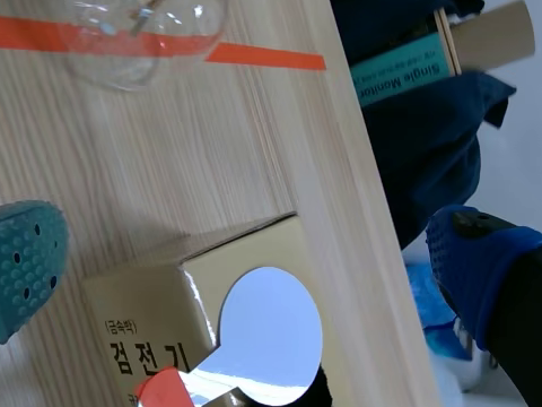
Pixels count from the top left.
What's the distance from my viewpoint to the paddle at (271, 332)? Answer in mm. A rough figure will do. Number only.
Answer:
231
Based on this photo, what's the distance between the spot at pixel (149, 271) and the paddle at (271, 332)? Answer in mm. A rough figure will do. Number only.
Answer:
70
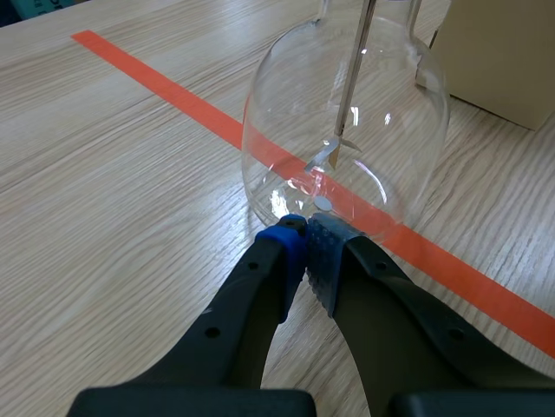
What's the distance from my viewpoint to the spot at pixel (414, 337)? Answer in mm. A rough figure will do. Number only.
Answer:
71
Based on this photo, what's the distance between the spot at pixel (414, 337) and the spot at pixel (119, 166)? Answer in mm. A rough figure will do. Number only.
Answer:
202
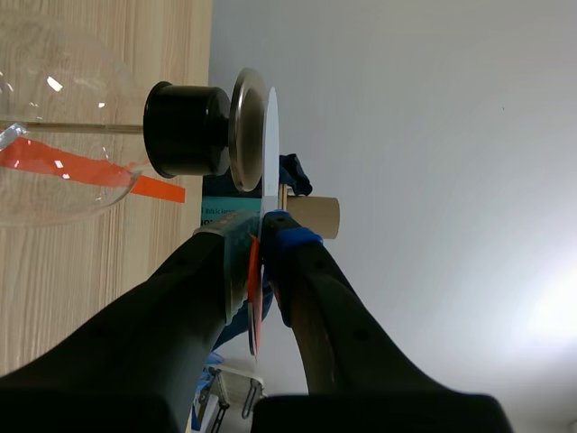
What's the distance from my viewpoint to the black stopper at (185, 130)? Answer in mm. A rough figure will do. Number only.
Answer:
131
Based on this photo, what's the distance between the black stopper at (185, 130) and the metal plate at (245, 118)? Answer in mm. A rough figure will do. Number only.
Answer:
24
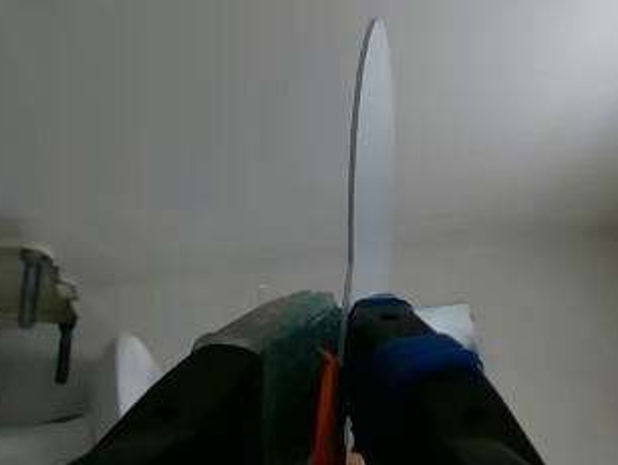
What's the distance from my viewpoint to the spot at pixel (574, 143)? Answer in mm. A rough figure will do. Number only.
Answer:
2077
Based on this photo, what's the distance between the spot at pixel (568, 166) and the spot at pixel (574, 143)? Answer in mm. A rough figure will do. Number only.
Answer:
114
